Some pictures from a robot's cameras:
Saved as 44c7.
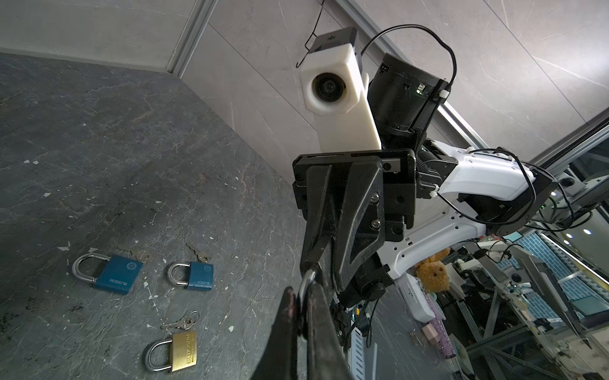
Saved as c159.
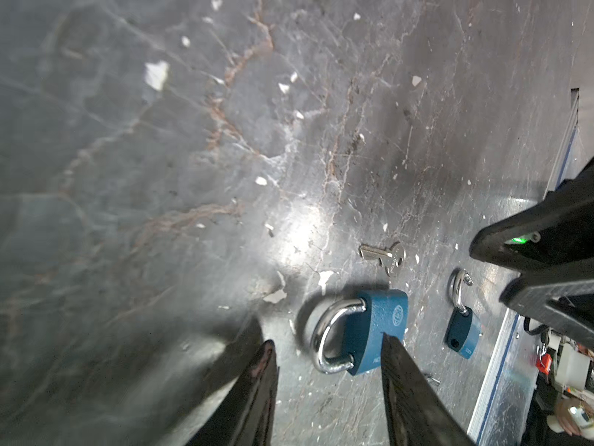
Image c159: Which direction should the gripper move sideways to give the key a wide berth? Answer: left
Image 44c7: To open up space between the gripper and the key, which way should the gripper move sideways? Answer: right
